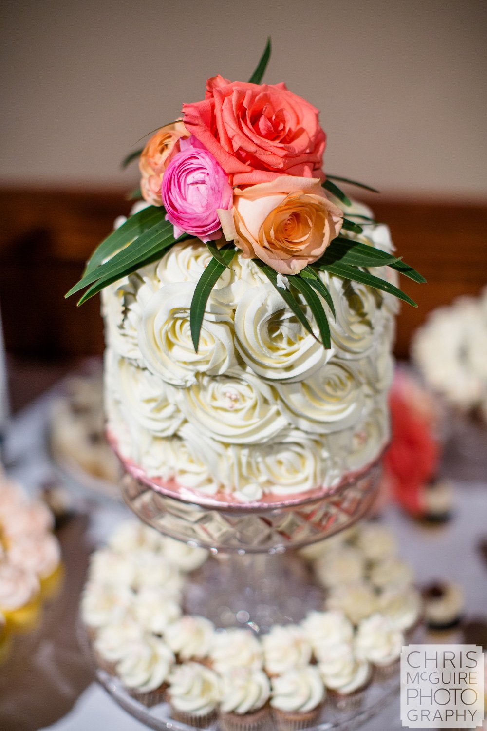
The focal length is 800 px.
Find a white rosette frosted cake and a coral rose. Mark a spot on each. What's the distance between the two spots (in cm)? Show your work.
White rosette frosted cake: at (245, 307), depth ≈ 40.8 cm
Coral rose: at (257, 131), depth ≈ 40.7 cm
Difference in the image plane ≈ 8.9 cm
Depth difference = 40.8 − 40.7 = 0.1 cm
Distance = √(difference in the image plane² + depth difference²) = √(8.9² + 0.1²) = 8.9 cm
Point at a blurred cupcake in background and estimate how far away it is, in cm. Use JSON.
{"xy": [194, 694], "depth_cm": 51.0}
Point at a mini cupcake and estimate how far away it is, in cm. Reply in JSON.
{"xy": [146, 669], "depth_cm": 52.7}
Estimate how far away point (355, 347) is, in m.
0.433
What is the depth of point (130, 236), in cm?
44.4
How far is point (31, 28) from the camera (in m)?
0.590
